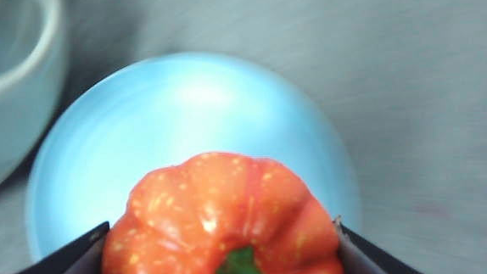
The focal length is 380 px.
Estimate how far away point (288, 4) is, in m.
0.31
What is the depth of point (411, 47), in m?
0.31
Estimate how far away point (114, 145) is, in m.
0.27
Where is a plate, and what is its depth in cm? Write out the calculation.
Location: (163, 110)
Opposite edges: (34, 163), (337, 135)
Size in pixels = sqrt((337 - 34)^2 + (163 - 135)^2) = 304 px
Actual size: about 21.1 cm
Distance = focal length * actual size / size in pixels = 380 * 21.1 / 304 = 26.4 cm
